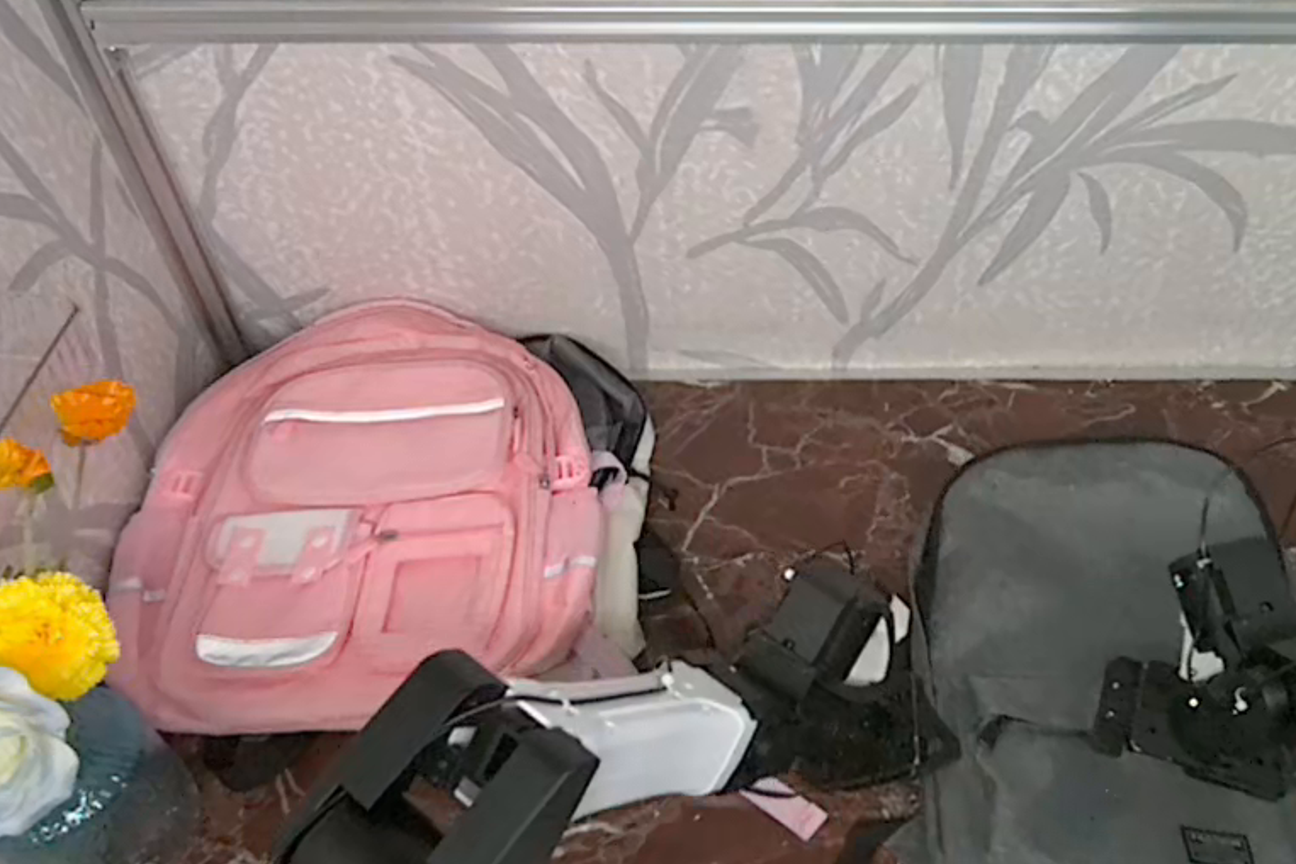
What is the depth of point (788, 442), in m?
1.189
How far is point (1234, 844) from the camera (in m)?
0.884
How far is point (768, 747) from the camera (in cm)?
72.4
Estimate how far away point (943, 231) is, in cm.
115.0
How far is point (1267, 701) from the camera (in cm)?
67.9
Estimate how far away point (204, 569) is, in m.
1.009
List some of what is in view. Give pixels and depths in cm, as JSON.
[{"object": "yellow artificial flower", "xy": [53, 627], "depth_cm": 68.3}, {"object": "teal glass vase", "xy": [128, 815], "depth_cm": 95.2}, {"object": "small orange artificial flower", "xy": [95, 408], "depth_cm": 75.1}]
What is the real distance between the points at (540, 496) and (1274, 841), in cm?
62.8
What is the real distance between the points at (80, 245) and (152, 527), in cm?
23.5
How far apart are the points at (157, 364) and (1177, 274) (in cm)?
94.4
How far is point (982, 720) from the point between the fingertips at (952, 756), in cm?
3.8
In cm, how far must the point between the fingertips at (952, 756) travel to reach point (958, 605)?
13.5
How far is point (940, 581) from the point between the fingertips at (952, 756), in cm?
15.8
